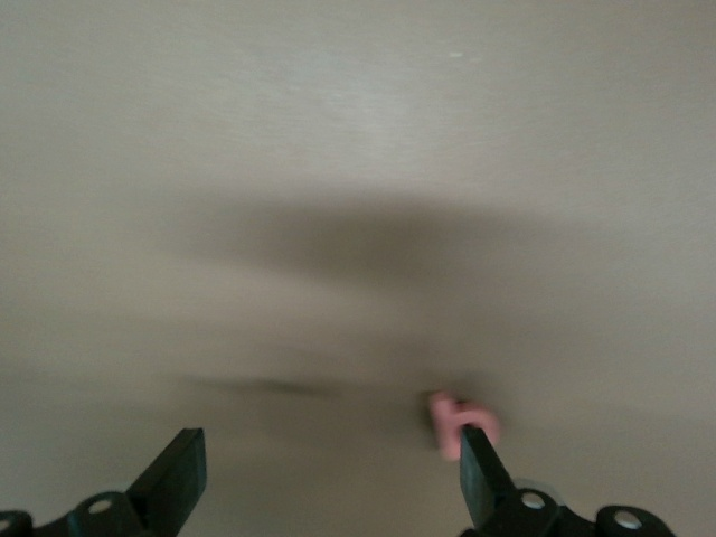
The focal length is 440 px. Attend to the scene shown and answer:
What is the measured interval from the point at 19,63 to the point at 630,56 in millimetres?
244

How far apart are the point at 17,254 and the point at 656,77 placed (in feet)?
0.92

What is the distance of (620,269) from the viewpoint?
0.19 m

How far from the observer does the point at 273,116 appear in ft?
0.58

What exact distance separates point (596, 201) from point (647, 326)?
63 mm

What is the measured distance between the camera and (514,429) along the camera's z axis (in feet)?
0.69

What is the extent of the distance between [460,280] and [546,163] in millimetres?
60

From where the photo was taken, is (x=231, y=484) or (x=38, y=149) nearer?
(x=38, y=149)

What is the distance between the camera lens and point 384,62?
0.562 feet

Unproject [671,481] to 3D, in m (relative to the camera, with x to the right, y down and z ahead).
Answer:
(0.155, 0.104, 0.214)

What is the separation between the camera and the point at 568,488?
216 mm

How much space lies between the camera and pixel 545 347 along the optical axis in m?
0.20

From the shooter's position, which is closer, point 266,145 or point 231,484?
point 266,145

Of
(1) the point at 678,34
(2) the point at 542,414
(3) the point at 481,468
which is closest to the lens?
(3) the point at 481,468

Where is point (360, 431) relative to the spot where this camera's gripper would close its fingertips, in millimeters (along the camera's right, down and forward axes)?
(10, 15, 46)

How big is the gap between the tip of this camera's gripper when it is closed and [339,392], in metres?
0.04

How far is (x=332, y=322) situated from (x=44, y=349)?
0.14 metres

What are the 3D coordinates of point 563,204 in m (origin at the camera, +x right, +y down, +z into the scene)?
(0.086, -0.029, 0.183)

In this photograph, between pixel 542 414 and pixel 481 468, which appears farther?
pixel 542 414

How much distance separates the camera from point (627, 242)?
186mm

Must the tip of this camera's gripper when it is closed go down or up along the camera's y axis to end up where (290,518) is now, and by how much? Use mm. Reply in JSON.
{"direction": "down", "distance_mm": 65}

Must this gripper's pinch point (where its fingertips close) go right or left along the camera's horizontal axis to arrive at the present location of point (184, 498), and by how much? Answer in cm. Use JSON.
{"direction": "left", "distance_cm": 4.4}

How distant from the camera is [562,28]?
6.59 inches

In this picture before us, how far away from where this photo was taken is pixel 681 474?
21.4 centimetres

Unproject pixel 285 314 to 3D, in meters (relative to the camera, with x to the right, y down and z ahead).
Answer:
(-0.034, 0.019, 0.197)

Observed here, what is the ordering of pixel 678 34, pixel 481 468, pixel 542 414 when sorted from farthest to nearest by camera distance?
pixel 542 414 → pixel 678 34 → pixel 481 468

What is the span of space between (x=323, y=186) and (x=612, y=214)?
4.87 inches
